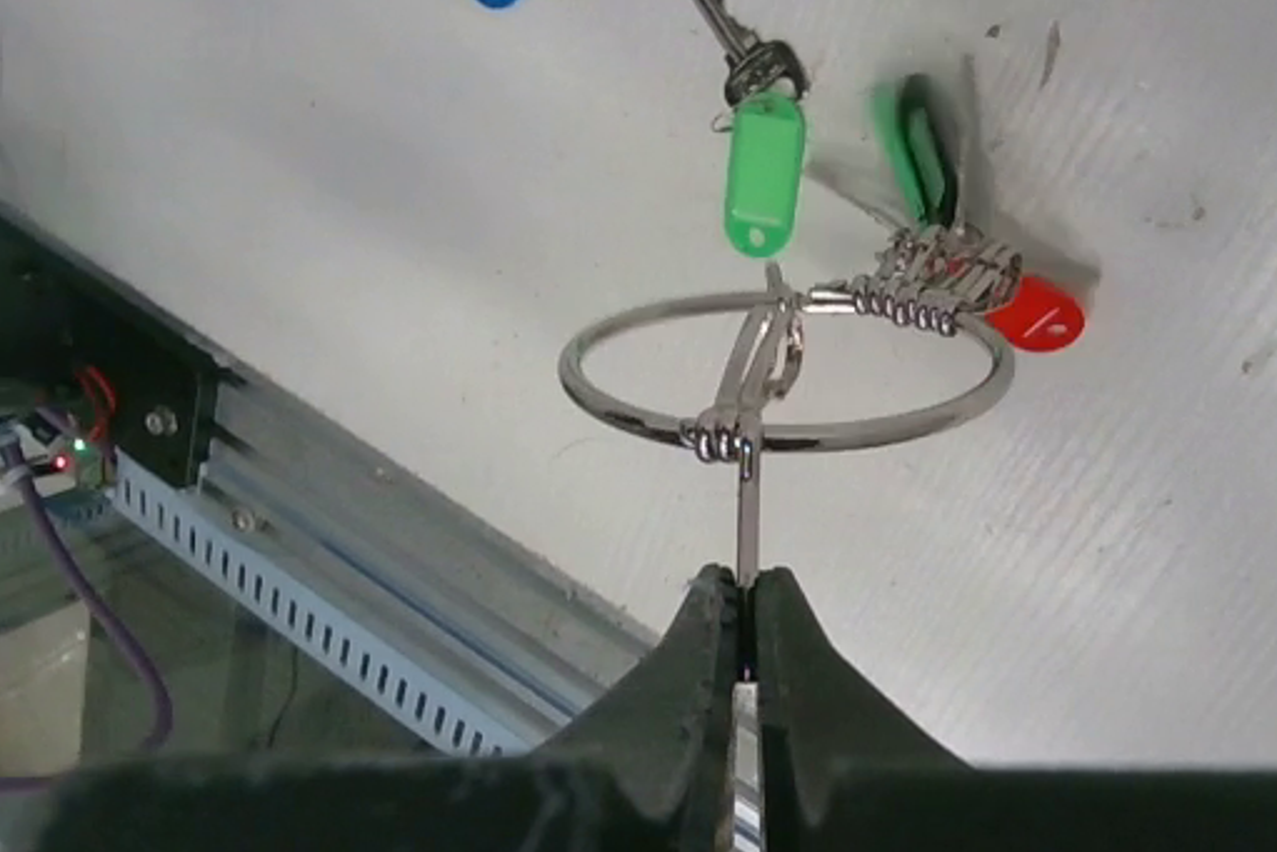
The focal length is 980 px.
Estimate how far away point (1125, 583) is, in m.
0.291
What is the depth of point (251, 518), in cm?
43.9
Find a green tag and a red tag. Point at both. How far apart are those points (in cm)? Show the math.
Green tag: pixel (768, 121), depth ≈ 28.4 cm
Red tag: pixel (1040, 321), depth ≈ 26.7 cm
Gap across the image ≈ 9.7 cm
Depth gap = 28.4 - 26.7 = 1.7 cm
Distance = sqrt(gap across the image^2 + depth gap^2) = sqrt(9.7^2 + 1.7^2) = 9.8 cm
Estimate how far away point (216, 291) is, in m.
0.405
